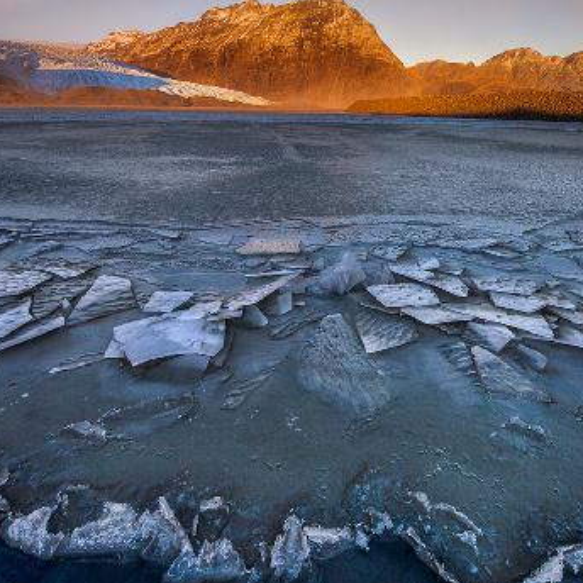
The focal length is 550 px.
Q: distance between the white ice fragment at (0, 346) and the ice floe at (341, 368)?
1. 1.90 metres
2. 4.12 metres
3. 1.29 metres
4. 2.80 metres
1. 1.90 metres
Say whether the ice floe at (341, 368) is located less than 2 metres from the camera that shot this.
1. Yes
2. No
2. No
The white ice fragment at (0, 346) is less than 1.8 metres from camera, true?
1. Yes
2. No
2. No
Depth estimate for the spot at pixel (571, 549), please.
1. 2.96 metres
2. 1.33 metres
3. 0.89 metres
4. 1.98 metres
4. 1.98 metres
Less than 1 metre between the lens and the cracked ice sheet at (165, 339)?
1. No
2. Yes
1. No
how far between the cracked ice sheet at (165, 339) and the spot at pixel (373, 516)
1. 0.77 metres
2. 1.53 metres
2. 1.53 metres
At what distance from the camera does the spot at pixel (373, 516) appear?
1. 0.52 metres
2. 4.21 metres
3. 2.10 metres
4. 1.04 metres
3. 2.10 metres
